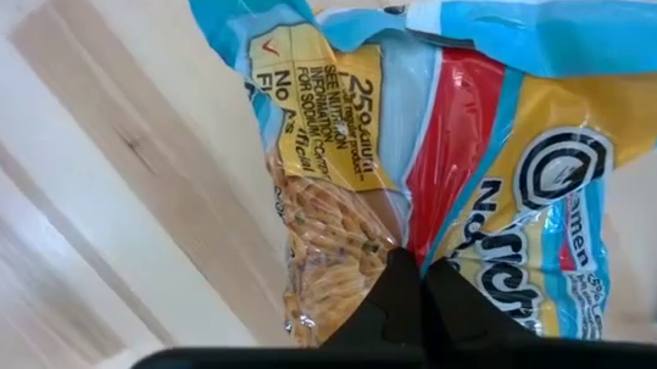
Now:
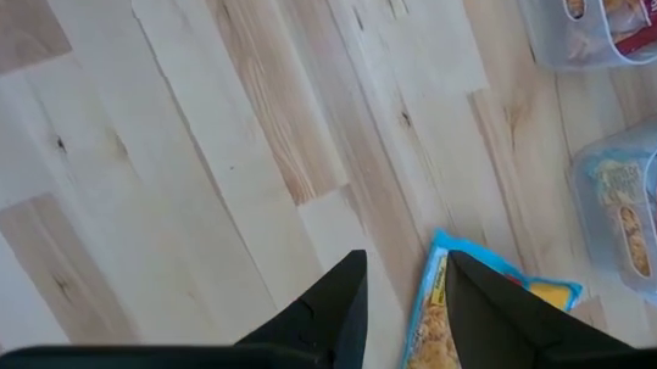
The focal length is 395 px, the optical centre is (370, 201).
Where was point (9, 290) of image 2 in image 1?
[62, 165]
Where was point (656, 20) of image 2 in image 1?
out of view
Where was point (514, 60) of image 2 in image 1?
out of view
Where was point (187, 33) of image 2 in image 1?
out of view
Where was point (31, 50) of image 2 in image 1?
out of view
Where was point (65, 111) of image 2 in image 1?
out of view
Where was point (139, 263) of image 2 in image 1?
[225, 104]
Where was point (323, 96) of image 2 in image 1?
out of view
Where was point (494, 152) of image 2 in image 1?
out of view
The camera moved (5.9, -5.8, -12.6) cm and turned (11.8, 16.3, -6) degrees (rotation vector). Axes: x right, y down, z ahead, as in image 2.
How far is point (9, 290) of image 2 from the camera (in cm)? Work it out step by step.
Match in image 1: (62, 165)
Lens distortion: small
Corrected for the turn = (62, 165) rotated by (-11.8, -16.3, 6) degrees = (-171, 199)
Shift in x = -171 − 9 = -180 px
Pixels from centre = -171 − 370 = -541 px
Depth = (focal length × move right − pixels from centre × move ahead) / shift = (395 × 5.9 − (-541) × (-12.6)) / (-180) = (2330.5 − 6816.6) / (-180) = -4486.1 / (-180) = 24.9 cm
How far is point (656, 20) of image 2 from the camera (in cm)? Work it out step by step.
Match in image 1: out of view, so can't triangulate
Estimated depth ≈ 25.2 cm
